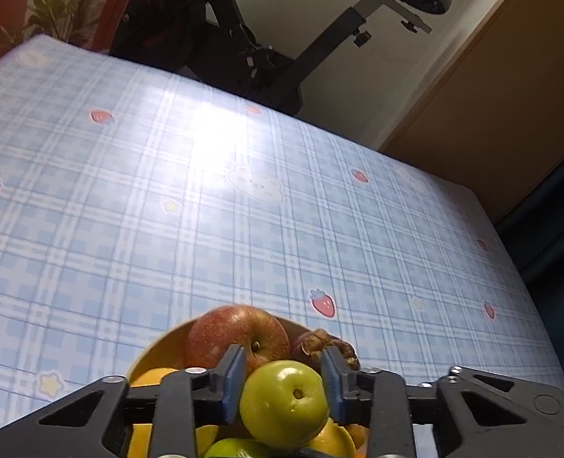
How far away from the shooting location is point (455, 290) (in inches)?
17.83

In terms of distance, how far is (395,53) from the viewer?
115.0 cm

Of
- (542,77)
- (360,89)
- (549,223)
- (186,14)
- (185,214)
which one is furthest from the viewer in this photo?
(360,89)

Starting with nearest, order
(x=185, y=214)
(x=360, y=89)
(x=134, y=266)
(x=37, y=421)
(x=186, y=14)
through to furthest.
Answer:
1. (x=37, y=421)
2. (x=134, y=266)
3. (x=185, y=214)
4. (x=186, y=14)
5. (x=360, y=89)

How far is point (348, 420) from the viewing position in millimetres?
96

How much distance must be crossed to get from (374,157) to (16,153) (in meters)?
0.508

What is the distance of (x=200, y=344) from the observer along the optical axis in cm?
20.1

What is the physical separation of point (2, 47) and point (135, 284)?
78.8 cm

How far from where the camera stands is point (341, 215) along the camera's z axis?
439mm

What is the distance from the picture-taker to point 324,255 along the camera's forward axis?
378mm

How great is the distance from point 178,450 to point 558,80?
0.819 m

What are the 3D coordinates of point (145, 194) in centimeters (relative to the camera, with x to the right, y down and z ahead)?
(-12.3, -3.3, 32.2)

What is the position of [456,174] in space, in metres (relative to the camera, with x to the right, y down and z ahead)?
(0.374, -0.124, 0.740)

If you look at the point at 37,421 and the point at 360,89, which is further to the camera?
the point at 360,89

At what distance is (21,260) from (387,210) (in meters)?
0.432

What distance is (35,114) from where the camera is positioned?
1.048 ft

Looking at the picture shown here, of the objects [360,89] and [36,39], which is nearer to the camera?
[36,39]

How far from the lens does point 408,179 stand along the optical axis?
60.2cm

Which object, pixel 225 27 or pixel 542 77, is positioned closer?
pixel 542 77

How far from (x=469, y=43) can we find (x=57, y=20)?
0.944 m

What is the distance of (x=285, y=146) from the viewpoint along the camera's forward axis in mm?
483

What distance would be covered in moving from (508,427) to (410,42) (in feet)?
4.290

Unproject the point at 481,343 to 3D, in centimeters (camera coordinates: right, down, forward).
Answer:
(25.2, 14.0, 40.9)
